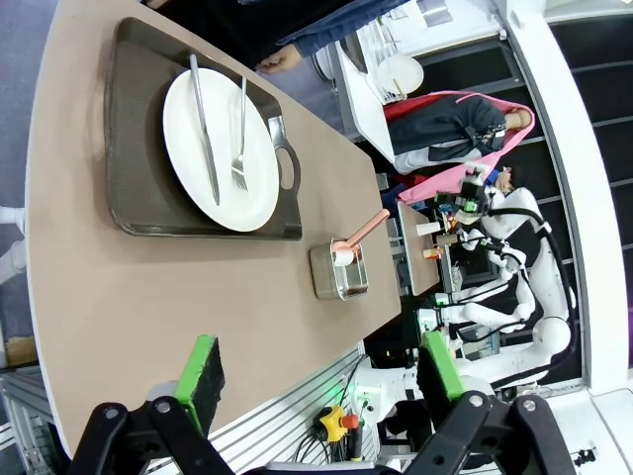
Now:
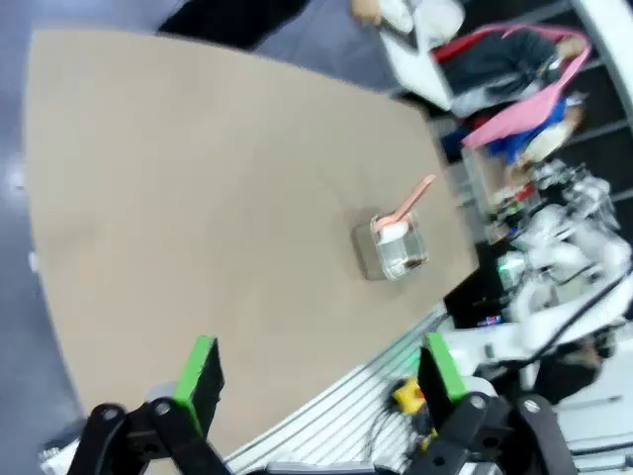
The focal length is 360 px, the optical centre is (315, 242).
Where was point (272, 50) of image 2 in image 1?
hidden
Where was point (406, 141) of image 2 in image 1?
[358, 180]
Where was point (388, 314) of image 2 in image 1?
[331, 335]
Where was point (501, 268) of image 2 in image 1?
[420, 320]
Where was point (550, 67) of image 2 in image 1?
[496, 135]
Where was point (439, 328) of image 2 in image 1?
[360, 364]
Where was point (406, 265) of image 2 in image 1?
[348, 293]
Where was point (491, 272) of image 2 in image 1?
[409, 323]
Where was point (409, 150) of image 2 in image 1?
[360, 190]
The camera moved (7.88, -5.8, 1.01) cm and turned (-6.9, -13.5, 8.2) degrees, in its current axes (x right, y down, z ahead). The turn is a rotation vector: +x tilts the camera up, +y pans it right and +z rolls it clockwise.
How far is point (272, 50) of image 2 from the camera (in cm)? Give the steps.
In image 1: hidden, so can't triangulate
Depth by eye ≈ 200.6 cm
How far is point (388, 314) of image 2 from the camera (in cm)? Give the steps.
In image 1: (331, 335)
Lens distortion: small
With the camera's turn undone = (331, 335) rotated by (6.9, 13.5, -8.2) degrees = (427, 283)
Disparity in x = 427 - 388 = 39 px
Pixels from centre = 427 - 315 = 112 px
Depth = (focal length * move right - pixels from centre * move ahead) / disparity = (360 * 7.88 - 112 * 1.01) / 39 = (2836.8 - 113.12) / 39 = 2723.68 / 39 = 69.8 cm
